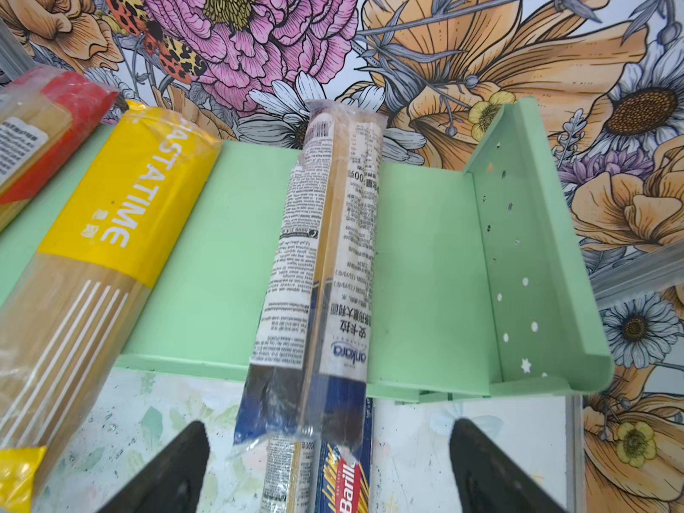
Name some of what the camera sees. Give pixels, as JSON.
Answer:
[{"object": "blue-ended clear bag", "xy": [327, 249]}]

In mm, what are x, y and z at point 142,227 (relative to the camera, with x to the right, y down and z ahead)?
(-143, -19, 201)

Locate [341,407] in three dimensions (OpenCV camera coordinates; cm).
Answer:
(-0.1, 8.4, 16.7)

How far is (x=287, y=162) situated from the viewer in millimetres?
279

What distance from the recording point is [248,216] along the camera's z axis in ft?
0.811

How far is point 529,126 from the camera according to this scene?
0.674 ft

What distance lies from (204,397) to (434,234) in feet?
1.310

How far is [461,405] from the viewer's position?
466mm

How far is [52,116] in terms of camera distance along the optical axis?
23.4 centimetres

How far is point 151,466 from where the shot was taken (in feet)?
0.221

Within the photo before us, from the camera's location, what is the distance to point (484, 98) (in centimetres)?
37.4

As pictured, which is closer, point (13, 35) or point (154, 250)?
point (154, 250)

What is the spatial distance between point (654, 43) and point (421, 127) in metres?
0.224

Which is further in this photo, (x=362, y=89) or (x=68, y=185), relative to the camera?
(x=362, y=89)

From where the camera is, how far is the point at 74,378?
157mm

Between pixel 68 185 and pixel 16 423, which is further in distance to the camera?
pixel 68 185

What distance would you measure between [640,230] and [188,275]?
0.619m

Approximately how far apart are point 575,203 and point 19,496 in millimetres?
633
